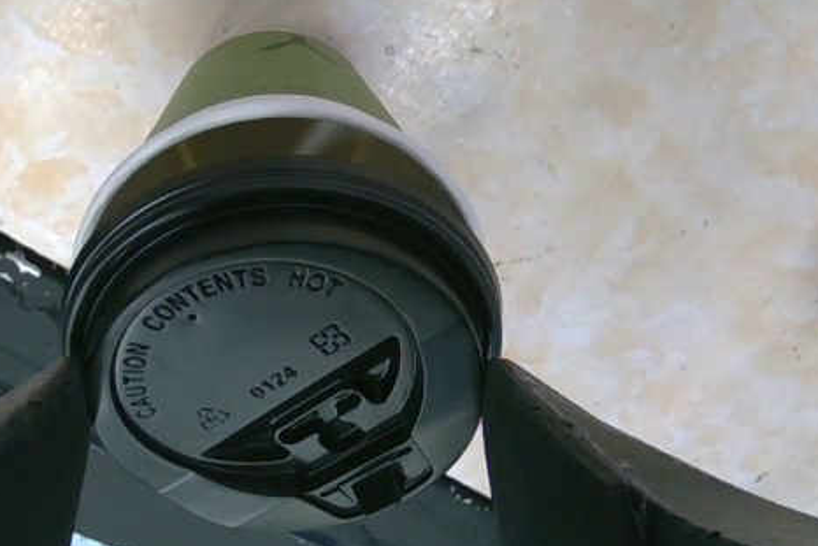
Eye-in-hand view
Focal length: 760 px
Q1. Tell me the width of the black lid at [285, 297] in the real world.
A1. Probably around 7.8 centimetres.

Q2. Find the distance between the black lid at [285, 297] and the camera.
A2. Around 12.9 centimetres.

